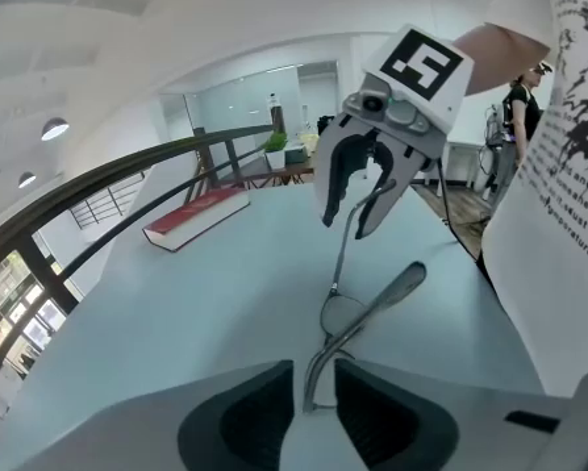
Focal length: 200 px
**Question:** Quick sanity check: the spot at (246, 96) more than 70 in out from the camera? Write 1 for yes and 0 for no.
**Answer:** 1

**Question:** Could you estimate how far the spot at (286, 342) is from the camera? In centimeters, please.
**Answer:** 20 cm.

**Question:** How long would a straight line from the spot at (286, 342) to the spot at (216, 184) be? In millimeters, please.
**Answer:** 1288 mm.

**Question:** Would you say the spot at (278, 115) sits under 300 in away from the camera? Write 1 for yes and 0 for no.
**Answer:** 1

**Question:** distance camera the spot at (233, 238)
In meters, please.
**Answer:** 0.45 m.

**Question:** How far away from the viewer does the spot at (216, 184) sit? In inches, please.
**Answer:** 51 in.

